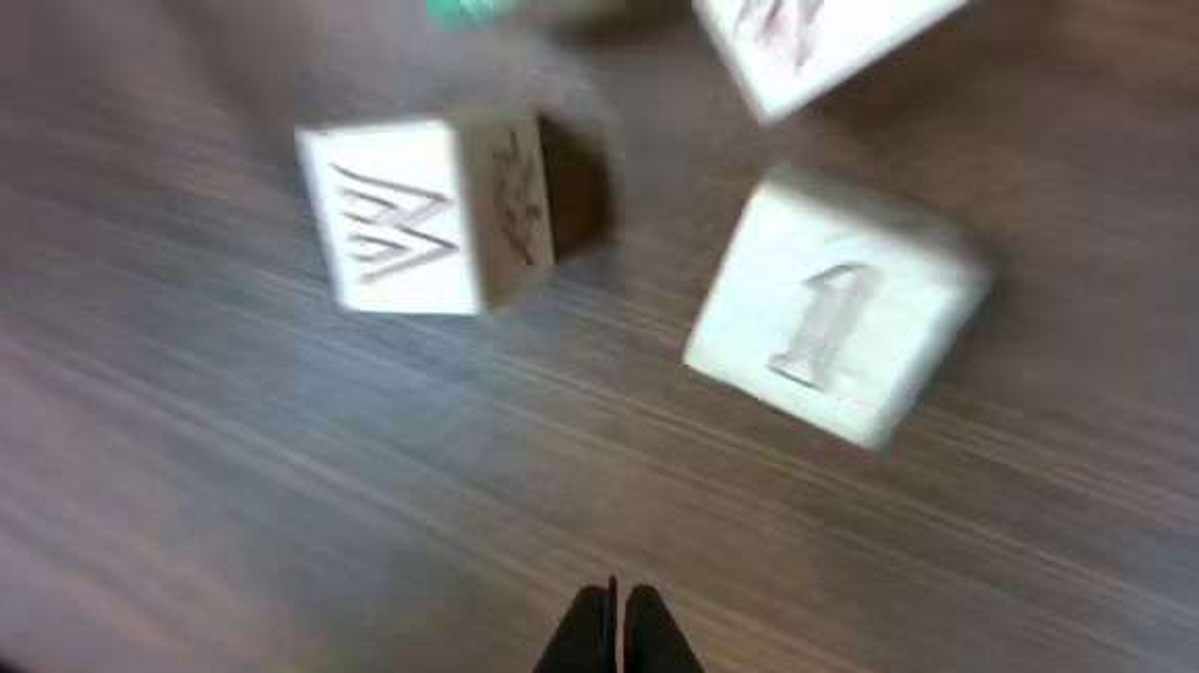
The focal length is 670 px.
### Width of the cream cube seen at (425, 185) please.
Approx. 40 millimeters

